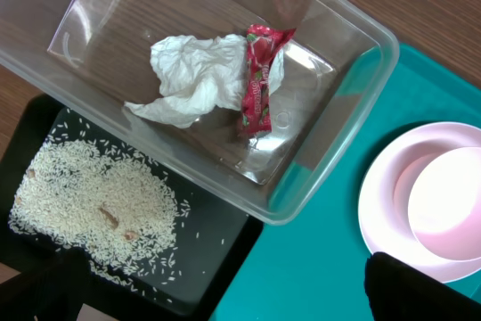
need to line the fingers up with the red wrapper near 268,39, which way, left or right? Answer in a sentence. In this image, the red wrapper near 268,39 sits on the gripper's right.
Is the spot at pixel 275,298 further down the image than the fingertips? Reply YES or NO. YES.
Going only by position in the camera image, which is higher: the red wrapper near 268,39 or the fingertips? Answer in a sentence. In the camera image, the red wrapper near 268,39 appears higher than the fingertips.
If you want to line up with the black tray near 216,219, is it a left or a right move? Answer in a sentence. With the gripper as reference, the black tray near 216,219 sits to the left.
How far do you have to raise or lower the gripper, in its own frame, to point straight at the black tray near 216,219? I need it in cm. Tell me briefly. Shift 14.0 cm down.
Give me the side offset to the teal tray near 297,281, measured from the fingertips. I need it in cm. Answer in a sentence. Lining my fingers up with the teal tray near 297,281 takes a sideways move of 8.4 cm to the right.
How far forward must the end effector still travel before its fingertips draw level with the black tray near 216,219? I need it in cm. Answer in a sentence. Projected onto the approach axis, the distance from the fingertips to the black tray near 216,219 comes to 20.6 cm.
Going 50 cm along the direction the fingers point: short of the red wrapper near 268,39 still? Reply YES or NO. NO
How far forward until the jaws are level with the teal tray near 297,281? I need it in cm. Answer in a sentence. Along where the gripper points, the separation between its tips and the teal tray near 297,281 is 18.2 cm.
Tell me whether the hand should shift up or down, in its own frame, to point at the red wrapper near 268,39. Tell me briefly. Shift up.
